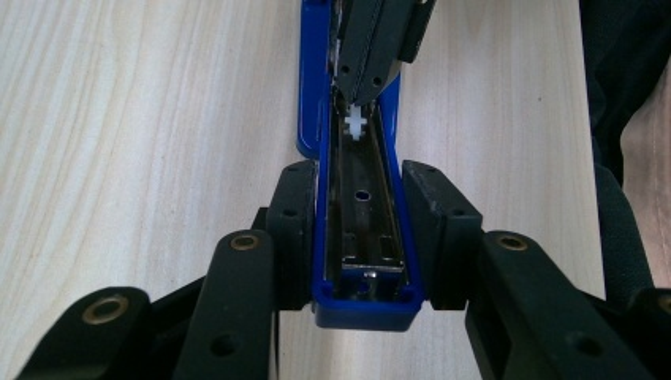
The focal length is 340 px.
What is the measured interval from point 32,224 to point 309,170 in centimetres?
15.6

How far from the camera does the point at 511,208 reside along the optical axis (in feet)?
0.57

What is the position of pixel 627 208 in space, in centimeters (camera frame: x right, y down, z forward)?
(16.9, 1.0, 19.8)

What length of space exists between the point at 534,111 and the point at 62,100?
25.1 cm

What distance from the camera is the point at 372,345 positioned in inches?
6.07

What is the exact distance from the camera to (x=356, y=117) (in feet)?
0.35

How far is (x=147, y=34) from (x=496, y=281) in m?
0.21

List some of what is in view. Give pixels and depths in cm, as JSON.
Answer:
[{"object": "blue stapler", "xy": [310, 119], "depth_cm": 16.9}]

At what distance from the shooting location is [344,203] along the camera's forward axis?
85 millimetres

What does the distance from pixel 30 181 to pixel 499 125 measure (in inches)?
9.41

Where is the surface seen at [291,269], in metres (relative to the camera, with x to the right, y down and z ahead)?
(-0.009, 0.017, 0.074)

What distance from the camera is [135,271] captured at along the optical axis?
15.8 centimetres

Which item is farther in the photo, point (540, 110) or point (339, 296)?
point (540, 110)

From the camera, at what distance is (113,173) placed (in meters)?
0.17

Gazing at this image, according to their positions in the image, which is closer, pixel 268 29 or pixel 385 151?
pixel 385 151

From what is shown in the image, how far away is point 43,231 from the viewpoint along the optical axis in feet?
0.53

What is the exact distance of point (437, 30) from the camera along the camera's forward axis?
0.645 ft

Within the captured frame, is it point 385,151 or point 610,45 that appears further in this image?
point 610,45
